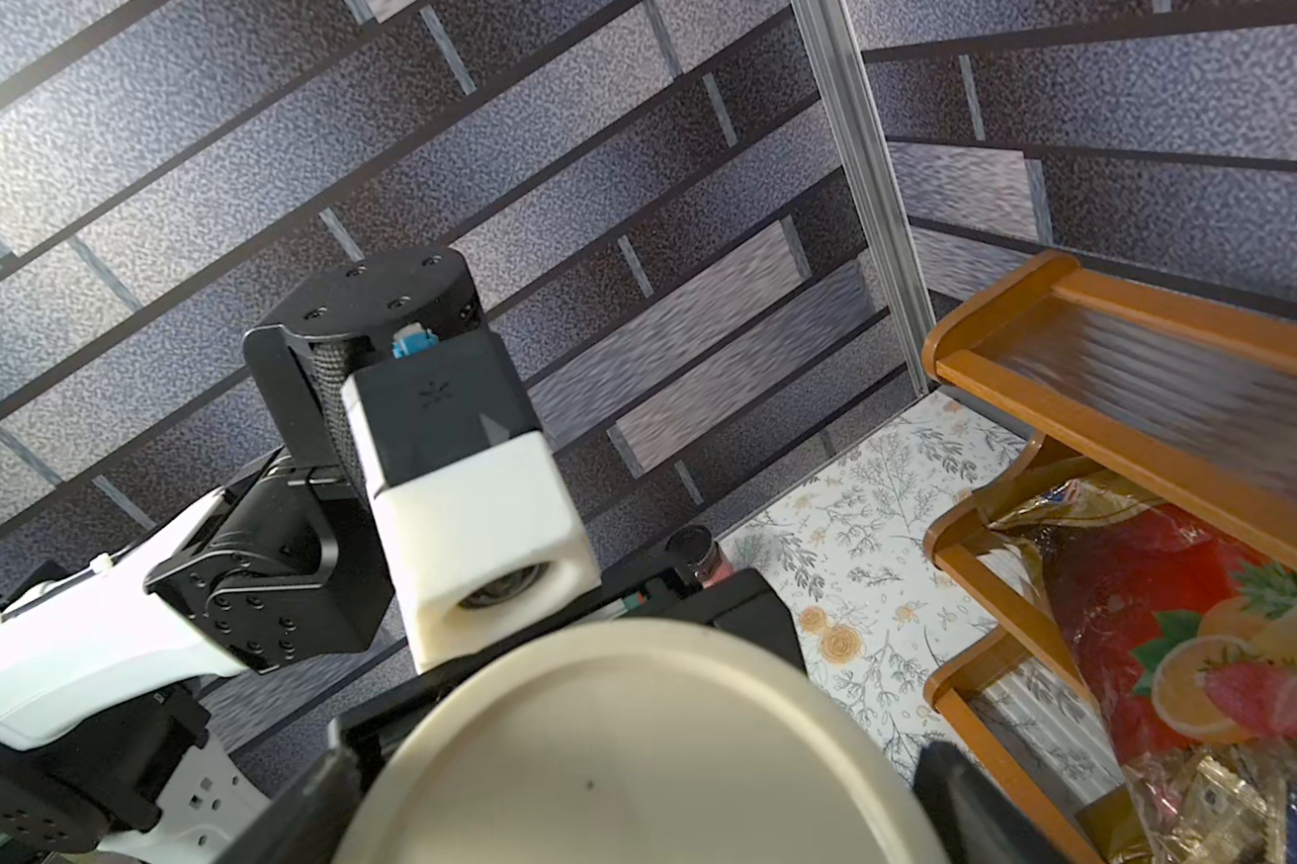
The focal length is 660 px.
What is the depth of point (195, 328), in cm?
61.5
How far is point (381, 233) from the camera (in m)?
0.626
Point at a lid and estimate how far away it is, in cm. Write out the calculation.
Position in the image: (603, 856)
Opposite edges: (360, 806), (918, 806)
Apparent size = 918 - 360 = 558 px
Real size ≈ 6.7 cm
Depth = focal length * real size / apparent size = 660 * 6.7 / 558 = 7.9 cm
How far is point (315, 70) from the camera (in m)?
0.563
